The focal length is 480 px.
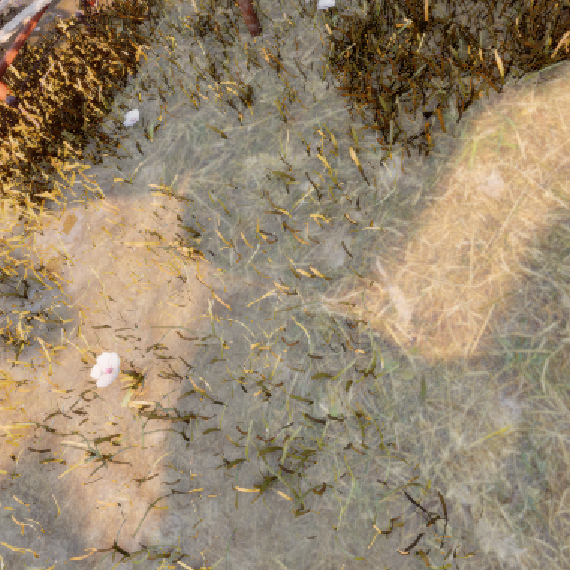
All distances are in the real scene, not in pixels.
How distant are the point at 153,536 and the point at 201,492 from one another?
547mm

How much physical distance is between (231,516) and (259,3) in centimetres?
634

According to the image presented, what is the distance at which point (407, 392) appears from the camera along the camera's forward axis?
3860mm

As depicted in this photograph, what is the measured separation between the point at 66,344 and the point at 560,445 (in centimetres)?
455

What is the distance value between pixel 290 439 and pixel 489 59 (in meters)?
4.15

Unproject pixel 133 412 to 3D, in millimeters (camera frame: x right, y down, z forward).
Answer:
(-1387, 1139, 4539)

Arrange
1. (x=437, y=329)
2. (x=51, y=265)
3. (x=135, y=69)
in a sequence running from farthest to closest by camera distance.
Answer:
(x=135, y=69) → (x=51, y=265) → (x=437, y=329)

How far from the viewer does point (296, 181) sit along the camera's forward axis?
4490mm

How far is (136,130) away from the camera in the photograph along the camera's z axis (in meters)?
6.16

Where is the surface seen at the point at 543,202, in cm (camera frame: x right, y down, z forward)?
(219, -71, 401)

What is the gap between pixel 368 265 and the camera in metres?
4.33

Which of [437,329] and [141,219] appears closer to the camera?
[437,329]

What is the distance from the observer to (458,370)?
12.4ft

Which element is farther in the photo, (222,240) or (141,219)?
(141,219)

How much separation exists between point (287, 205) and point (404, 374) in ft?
6.62

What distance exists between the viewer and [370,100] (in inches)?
189

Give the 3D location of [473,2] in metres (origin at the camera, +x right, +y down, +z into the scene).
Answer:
(2.12, -3.20, 5.09)

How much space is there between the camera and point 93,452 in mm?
4801

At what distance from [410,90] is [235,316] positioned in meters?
2.87

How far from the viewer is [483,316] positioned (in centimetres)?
384

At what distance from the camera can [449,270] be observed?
13.3 ft

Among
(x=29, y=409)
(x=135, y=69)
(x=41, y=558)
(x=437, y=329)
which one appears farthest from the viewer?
(x=135, y=69)

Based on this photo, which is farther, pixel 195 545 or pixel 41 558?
pixel 41 558
